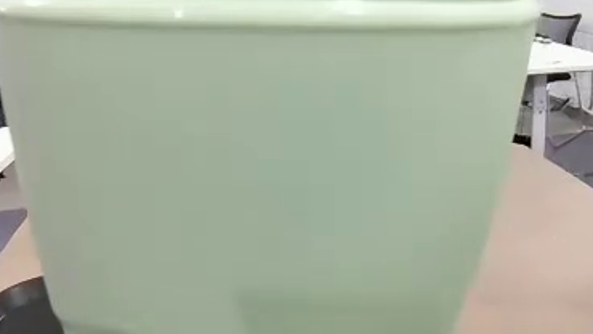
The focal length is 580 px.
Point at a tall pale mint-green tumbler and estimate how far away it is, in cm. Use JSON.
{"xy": [263, 150], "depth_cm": 5.9}
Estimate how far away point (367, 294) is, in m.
0.070
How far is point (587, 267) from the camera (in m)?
0.390
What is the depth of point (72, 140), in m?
0.063
